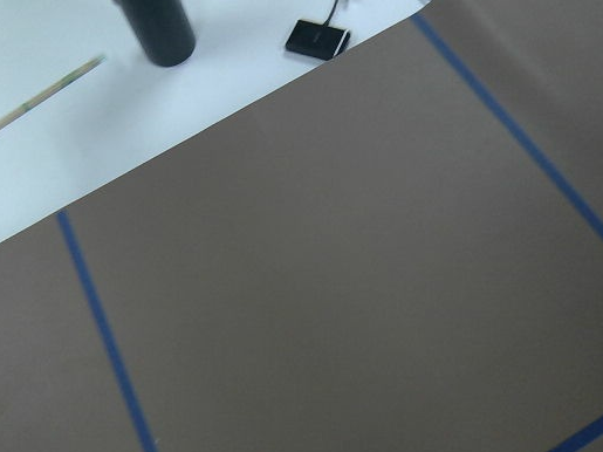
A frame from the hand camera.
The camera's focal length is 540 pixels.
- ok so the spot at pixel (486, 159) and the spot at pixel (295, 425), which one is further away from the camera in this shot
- the spot at pixel (486, 159)
